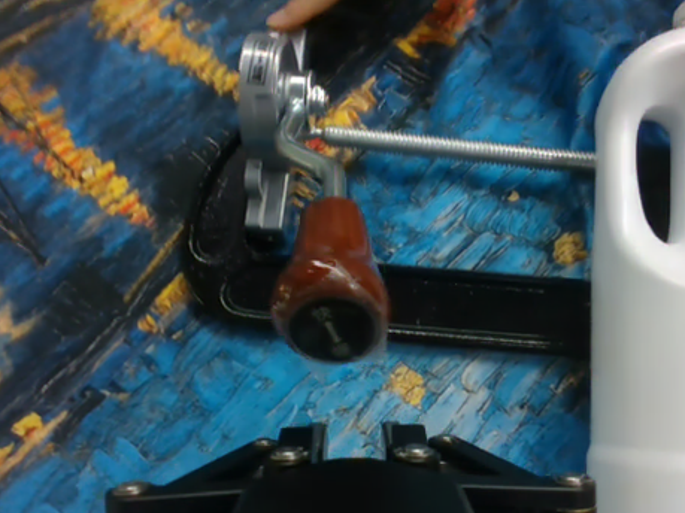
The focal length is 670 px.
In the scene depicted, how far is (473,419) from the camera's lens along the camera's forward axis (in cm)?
37.9

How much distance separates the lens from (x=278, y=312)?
228mm

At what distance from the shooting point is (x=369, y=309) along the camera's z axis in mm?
224

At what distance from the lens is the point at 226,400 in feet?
1.283

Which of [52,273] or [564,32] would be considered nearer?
[52,273]

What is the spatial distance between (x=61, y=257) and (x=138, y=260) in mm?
47

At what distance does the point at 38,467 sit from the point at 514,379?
27.2 centimetres

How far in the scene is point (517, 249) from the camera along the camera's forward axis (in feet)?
1.371

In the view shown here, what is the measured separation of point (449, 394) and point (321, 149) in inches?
6.91

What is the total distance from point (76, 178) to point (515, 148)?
282 mm

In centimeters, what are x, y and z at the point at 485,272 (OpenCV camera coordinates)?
(8.6, 0.9, 39.9)

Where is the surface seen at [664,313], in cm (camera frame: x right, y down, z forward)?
(15.0, 2.7, 31.0)

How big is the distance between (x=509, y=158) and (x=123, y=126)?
256 millimetres

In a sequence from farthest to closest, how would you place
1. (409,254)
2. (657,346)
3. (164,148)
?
(164,148) > (409,254) > (657,346)

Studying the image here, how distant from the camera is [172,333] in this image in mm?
406

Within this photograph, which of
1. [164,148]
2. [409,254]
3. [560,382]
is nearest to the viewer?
[560,382]

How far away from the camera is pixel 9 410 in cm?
39.3

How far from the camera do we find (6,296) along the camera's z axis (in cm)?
41.8

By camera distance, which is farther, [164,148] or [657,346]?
[164,148]

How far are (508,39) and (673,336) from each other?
25.6cm

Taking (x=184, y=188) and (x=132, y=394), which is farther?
(x=184, y=188)

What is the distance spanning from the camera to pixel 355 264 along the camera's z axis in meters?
0.228

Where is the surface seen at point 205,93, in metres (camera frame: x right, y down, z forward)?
(-0.094, -0.112, 0.466)
